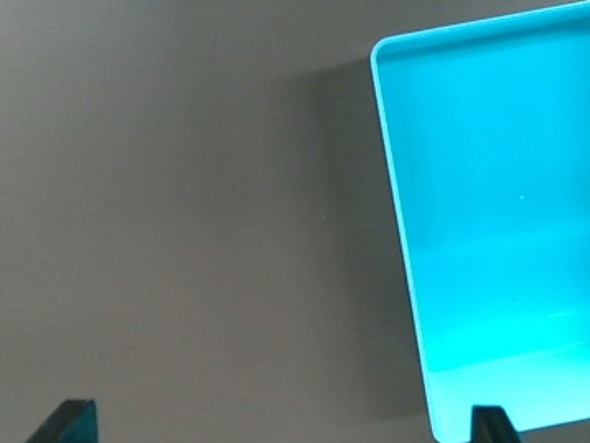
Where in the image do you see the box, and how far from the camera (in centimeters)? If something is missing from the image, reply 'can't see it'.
(552, 228), 54.1 centimetres
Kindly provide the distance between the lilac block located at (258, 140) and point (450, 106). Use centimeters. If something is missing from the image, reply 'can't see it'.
can't see it
